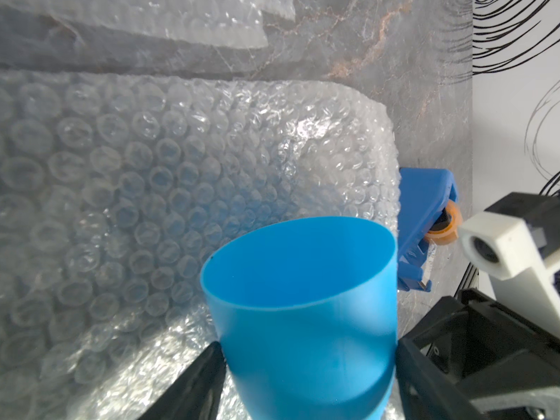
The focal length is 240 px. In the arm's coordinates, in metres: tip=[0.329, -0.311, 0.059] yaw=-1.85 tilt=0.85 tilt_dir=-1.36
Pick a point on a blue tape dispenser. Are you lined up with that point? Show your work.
Blue tape dispenser: at (425, 216)
Where the gripper would land if lowered straight down: (308, 347)
Offset right in the picture ~ 0.165 m
Offset up in the picture ~ 0.034 m
Picture right, in the arm's axes = (cos(yaw), sin(yaw)) = (cos(-1.85), sin(-1.85)) = (-0.276, -0.961)
Picture up, in the arm's axes = (-sin(yaw), cos(yaw)) = (0.961, -0.276)
Move = offset right * picture right + offset up * picture up = 0.165 * (-0.276, -0.961) + 0.034 * (0.961, -0.276) = (-0.013, -0.168) m
New position = tip + move = (0.329, -0.311) + (-0.013, -0.168) = (0.316, -0.479) m
Distance to move = sqrt((-0.013)**2 + (-0.168)**2) = 0.169 m
Lined up (within 0.02 m)? 0.169 >= 0.02, so no
